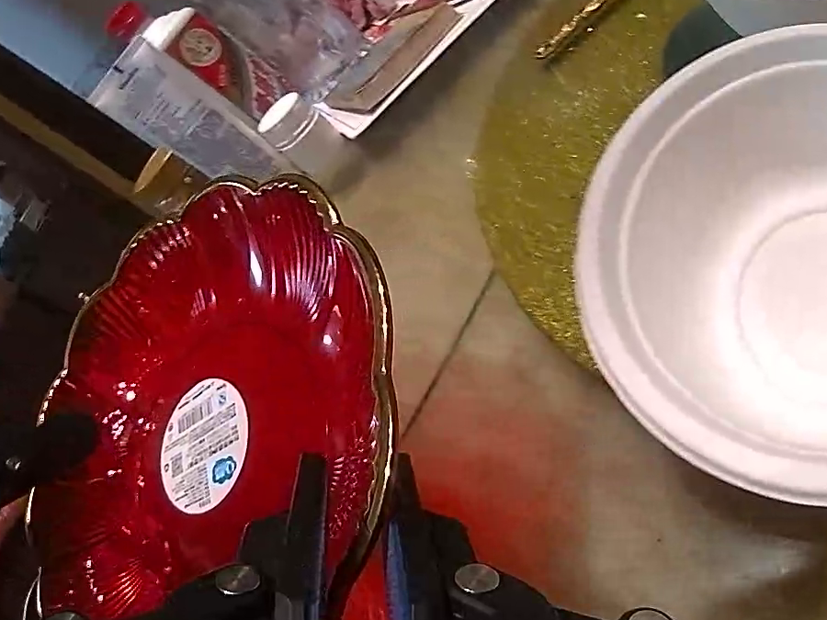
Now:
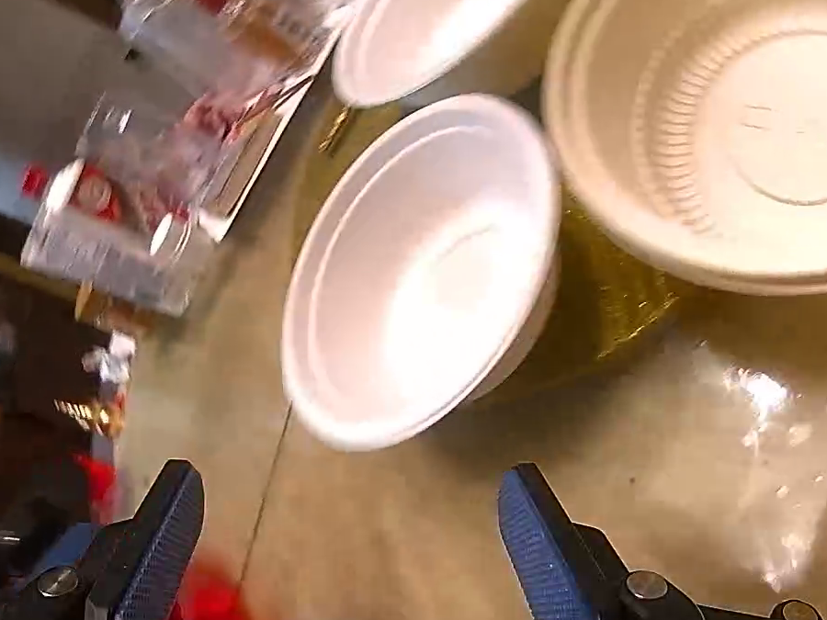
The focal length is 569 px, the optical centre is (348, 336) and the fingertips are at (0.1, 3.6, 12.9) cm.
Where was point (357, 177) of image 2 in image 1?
[709, 74]
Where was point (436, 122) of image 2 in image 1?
out of view
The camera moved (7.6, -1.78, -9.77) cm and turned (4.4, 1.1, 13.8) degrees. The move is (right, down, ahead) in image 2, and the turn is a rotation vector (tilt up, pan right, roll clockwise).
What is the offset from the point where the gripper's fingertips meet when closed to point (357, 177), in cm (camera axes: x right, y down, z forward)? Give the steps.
Same point in image 1: (709, 74)
Lens distortion: too large to triangulate
Depth by eye ≈ 23.2 cm
Right of the camera ≈ 0.4 cm
Down from the camera ≈ -6.7 cm
From the fingertips = (right, down, depth) - fingertips = (0.4, -6.7, 23.2) - (0.1, 3.6, 12.9) = (0.3, -10.3, 10.3) cm
Between the fingers? no
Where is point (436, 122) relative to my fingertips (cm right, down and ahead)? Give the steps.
Same point in image 1: out of view, so can't triangulate
Depth by eye ≈ 19.8 cm
Right of the camera ≈ 3.2 cm
Down from the camera ≈ -7.9 cm
From the fingertips = (right, down, depth) - fingertips = (3.2, -7.9, 19.8) - (0.1, 3.6, 12.9) = (3.1, -11.5, 6.9) cm
Between the fingers? no
